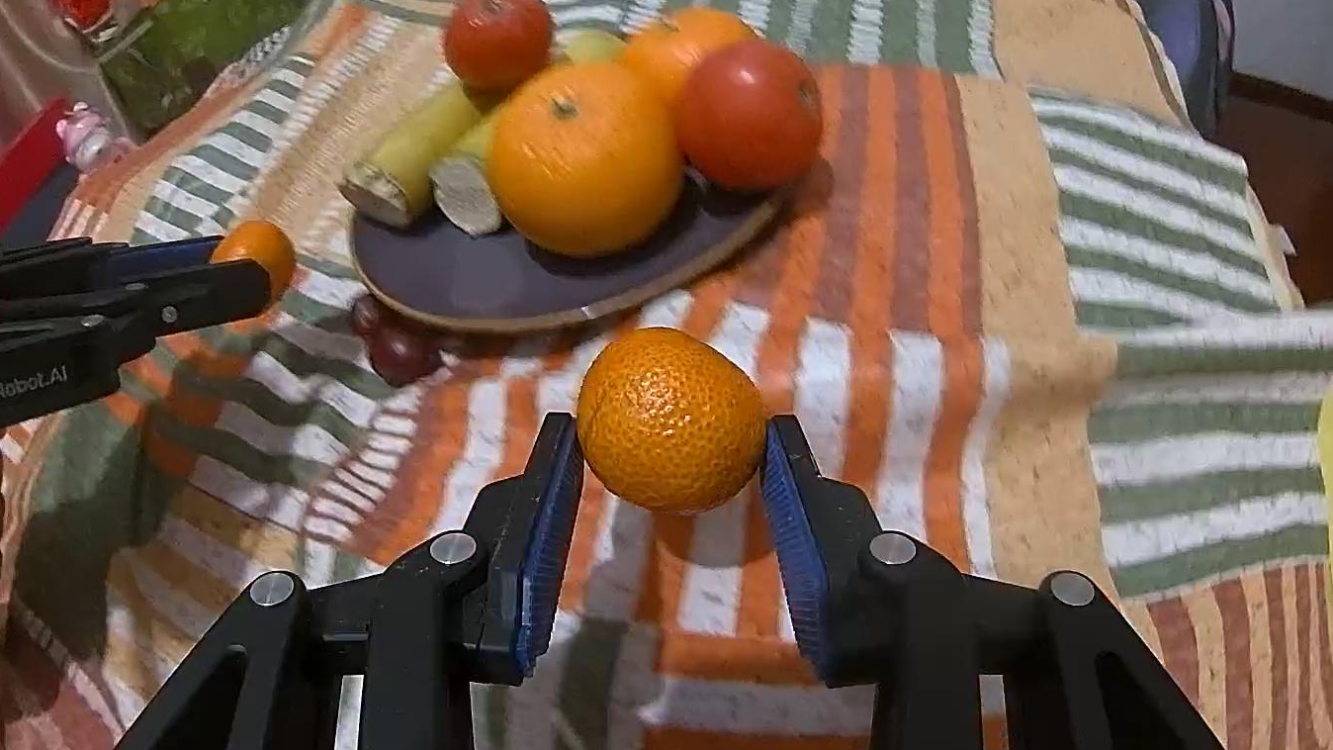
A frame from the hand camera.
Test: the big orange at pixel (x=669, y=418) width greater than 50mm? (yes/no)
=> no
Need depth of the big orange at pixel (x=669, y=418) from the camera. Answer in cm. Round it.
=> Depth: 10cm.
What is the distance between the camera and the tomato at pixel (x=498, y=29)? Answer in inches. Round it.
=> Depth: 9in.
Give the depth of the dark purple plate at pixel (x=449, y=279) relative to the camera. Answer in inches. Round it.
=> 8in, roughly.
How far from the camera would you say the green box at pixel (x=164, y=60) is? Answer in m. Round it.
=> Around 1.01m.
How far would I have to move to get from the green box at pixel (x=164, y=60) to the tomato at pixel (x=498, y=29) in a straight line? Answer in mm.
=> It comes to 1442mm.
